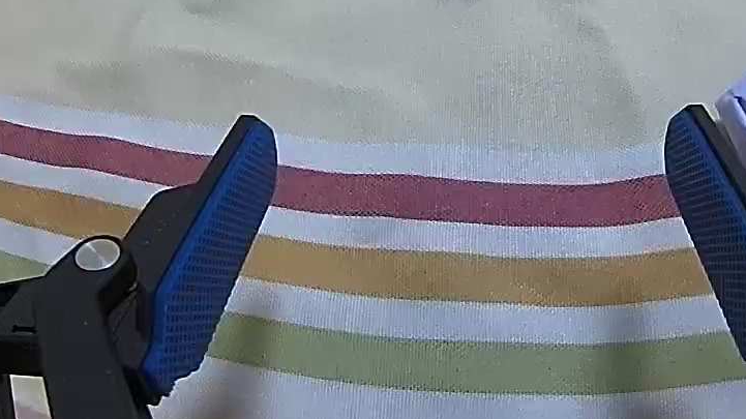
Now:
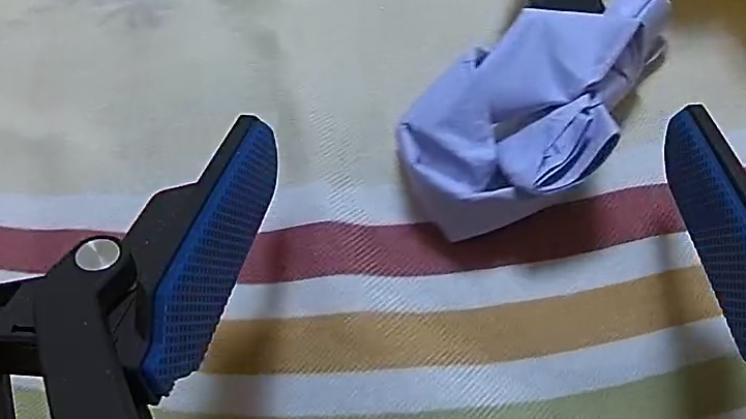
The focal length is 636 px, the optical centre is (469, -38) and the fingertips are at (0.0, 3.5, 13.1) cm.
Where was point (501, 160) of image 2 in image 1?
out of view
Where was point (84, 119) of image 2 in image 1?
[400, 76]
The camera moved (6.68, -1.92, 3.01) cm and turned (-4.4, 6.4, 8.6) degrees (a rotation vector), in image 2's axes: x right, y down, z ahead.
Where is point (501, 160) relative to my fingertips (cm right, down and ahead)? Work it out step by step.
Match in image 1: out of view, so can't triangulate
Depth by eye ≈ 11.8 cm
Right of the camera = (x - centre x) · depth / focal length = (501 - 469) · 11.8 / 636 = 0.6 cm
Down from the camera = (y - centre y) · depth / focal length = (160 - (-38)) · 11.8 / 636 = 3.7 cm
Offset = (right, down, depth) - fingertips = (0.6, 3.7, 11.8) - (0.0, 3.5, 13.1) = (0.6, 0.2, -1.3) cm
Is that point where the fingertips would close? yes
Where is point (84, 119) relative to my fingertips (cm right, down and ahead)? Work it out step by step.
Match in image 1: (400, 76)
Lens distortion: too large to triangulate
Depth by eye ≈ 14.0 cm
Right of the camera ≈ -10.0 cm
Down from the camera ≈ 4.1 cm
Offset = (right, down, depth) - fingertips = (-10.0, 4.1, 14.0) - (0.0, 3.5, 13.1) = (-10.0, 0.6, 0.9) cm
Is that point where the fingertips would close? no
